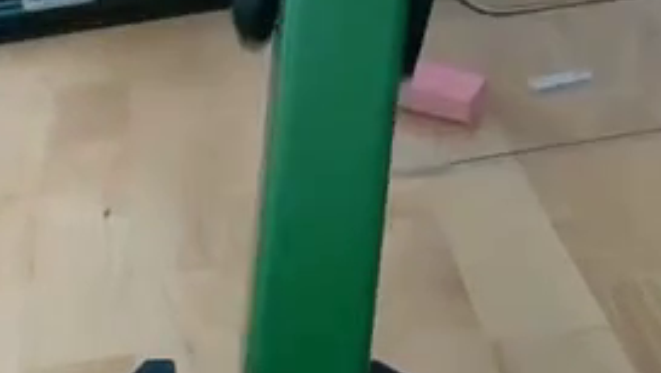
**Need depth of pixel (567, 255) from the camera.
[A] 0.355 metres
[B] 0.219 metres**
[A] 0.355 metres

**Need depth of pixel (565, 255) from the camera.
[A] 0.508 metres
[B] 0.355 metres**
[B] 0.355 metres

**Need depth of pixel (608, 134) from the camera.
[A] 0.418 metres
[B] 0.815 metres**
[A] 0.418 metres

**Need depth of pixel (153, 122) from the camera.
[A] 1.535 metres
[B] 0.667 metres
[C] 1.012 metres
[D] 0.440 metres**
[D] 0.440 metres

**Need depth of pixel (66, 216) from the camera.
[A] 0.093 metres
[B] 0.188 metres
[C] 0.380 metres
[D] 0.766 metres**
[C] 0.380 metres

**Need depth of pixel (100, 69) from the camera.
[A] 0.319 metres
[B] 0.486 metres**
[B] 0.486 metres

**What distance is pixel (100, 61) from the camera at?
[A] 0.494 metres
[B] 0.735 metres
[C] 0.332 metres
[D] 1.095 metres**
[A] 0.494 metres

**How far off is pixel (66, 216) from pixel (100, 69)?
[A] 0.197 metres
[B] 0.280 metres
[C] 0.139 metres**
[C] 0.139 metres

